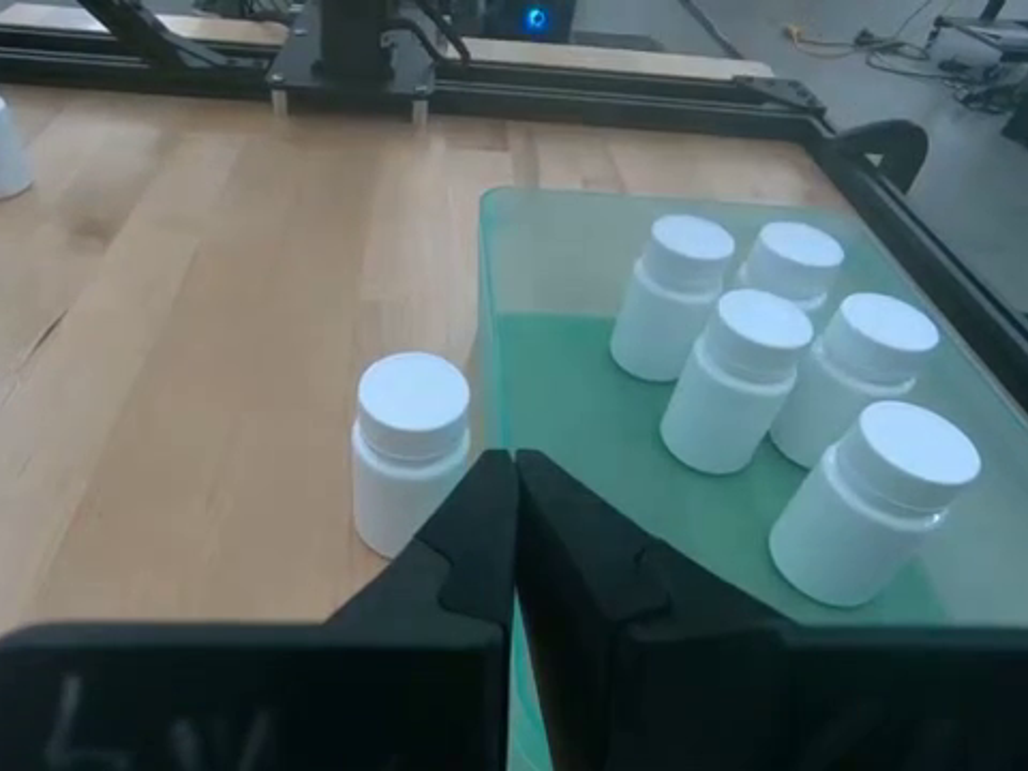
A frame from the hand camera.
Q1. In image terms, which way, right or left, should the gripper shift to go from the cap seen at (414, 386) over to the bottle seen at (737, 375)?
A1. right

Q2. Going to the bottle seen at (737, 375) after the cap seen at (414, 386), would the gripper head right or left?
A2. right

